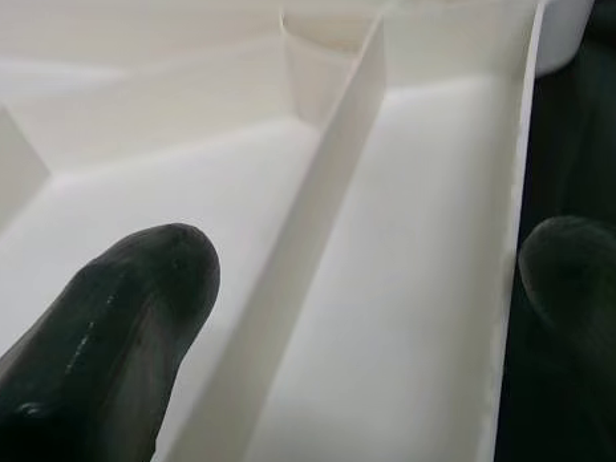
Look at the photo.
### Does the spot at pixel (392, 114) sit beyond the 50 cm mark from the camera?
Nope

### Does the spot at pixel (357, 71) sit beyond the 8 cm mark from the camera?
Yep

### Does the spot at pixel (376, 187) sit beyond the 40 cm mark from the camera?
Nope

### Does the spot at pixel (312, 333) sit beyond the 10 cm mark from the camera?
Yep

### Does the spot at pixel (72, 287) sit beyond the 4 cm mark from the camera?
Yep

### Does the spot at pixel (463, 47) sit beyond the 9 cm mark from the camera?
Yep

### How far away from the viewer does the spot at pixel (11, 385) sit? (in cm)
5.9 cm

